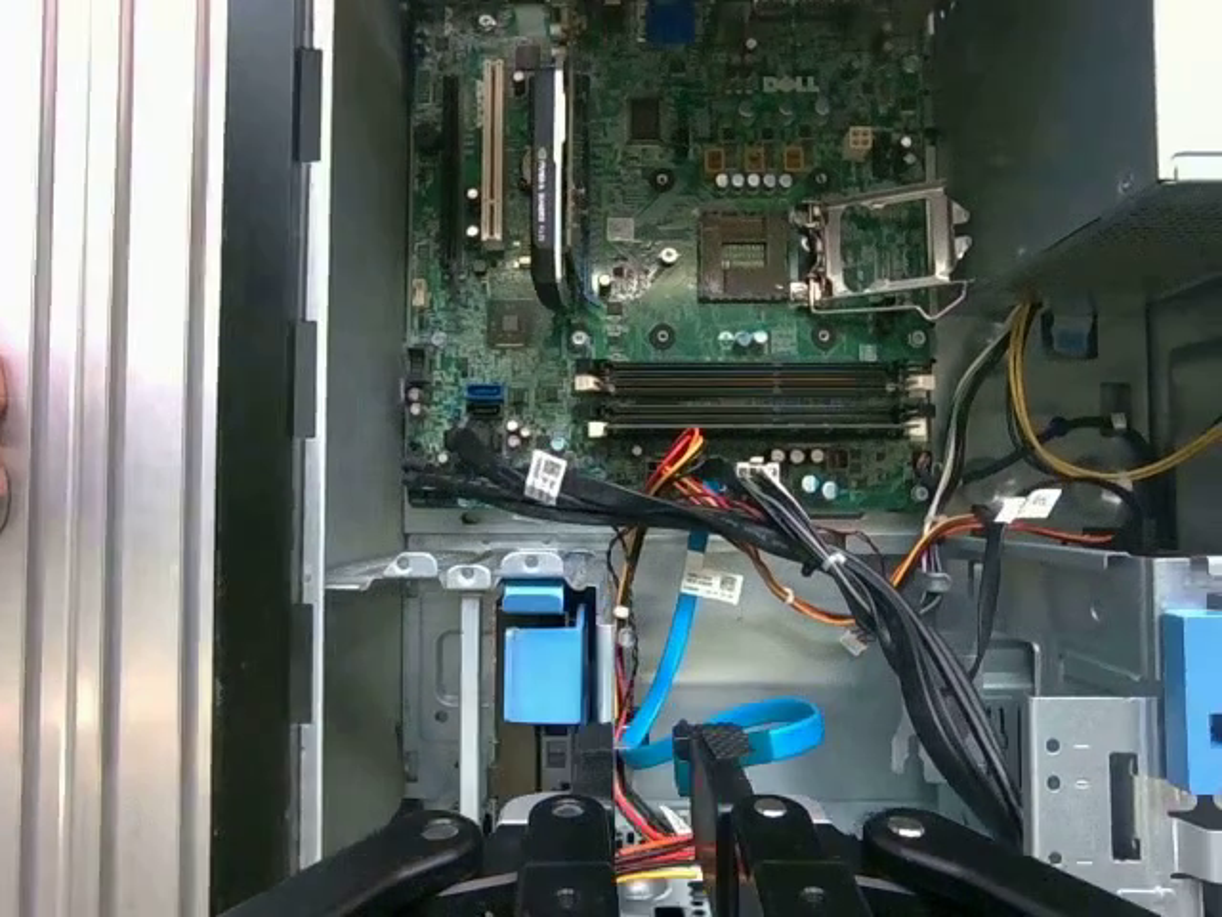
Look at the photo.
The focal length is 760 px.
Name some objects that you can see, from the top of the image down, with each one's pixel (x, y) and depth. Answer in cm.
- metal CPU socket bracket: [823, 220]; 35.0 cm
- green motherboard: [619, 245]; 35.8 cm
- yellow cable: [1016, 350]; 33.0 cm
- black cable bundle: [482, 476]; 29.9 cm
- black cable bundle: [990, 577]; 27.4 cm
- yellow cable: [785, 595]; 34.3 cm
- blue plastic latch: [537, 597]; 20.7 cm
- blue plastic latch: [1190, 639]; 19.4 cm
- blue plastic latch: [545, 667]; 21.1 cm
- black cable bundle: [948, 715]; 24.5 cm

